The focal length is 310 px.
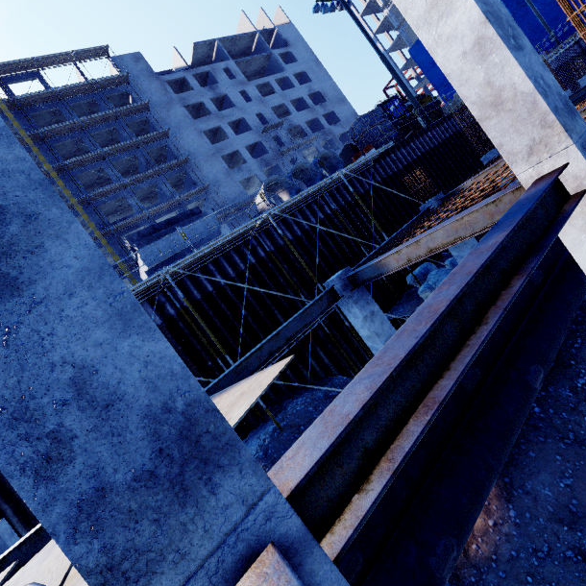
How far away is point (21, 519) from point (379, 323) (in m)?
17.5

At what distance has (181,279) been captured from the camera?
34.8ft

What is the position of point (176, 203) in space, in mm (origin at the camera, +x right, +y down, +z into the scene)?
(-13524, -10455, 35297)

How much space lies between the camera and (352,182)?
1502cm

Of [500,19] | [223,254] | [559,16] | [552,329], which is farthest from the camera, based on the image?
[559,16]

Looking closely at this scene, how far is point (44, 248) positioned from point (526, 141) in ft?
15.3

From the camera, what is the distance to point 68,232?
3.88 ft

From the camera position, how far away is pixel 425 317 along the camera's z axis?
217 cm

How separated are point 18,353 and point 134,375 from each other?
371 mm

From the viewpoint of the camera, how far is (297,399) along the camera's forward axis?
10561 millimetres

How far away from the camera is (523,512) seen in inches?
203

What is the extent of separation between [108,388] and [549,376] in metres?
8.01

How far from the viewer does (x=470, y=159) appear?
19502 mm

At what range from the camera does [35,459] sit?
0.99 m

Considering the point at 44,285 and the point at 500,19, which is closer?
the point at 44,285

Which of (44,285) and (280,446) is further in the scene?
(280,446)

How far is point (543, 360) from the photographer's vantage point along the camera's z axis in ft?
17.7

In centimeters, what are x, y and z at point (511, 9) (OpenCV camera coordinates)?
(2797, -3638, 3888)

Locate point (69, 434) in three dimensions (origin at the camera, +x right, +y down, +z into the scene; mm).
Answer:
(-754, 477, 1040)

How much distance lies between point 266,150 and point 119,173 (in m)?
19.4

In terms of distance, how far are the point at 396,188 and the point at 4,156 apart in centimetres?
1722

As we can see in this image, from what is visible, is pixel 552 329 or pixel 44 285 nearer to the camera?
pixel 44 285

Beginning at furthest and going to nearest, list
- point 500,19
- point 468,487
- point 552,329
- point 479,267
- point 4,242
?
1. point 552,329
2. point 468,487
3. point 500,19
4. point 479,267
5. point 4,242
